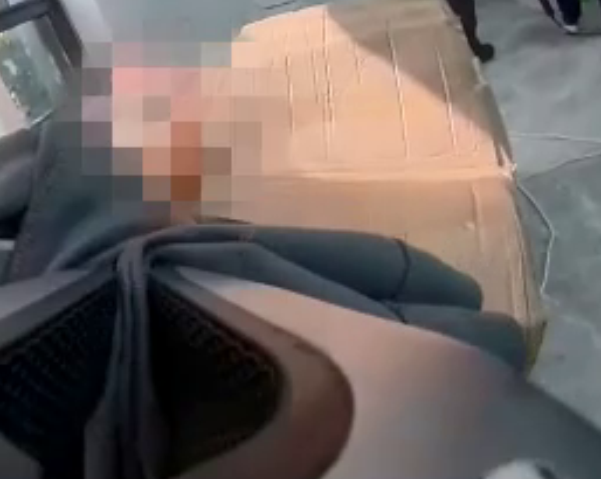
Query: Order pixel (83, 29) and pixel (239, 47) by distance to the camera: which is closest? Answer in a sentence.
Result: Pixel (239, 47) is the nearer one.
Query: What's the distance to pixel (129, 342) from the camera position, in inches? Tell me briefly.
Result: About 4.1 in.
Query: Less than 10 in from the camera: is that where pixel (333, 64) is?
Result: nope
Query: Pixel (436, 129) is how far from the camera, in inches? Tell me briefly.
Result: Roughly 25.1 in.
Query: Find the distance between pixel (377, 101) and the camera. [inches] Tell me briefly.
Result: Roughly 26.1 in from the viewpoint.
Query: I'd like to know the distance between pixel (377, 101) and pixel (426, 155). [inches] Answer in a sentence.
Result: They're about 5.1 in apart.
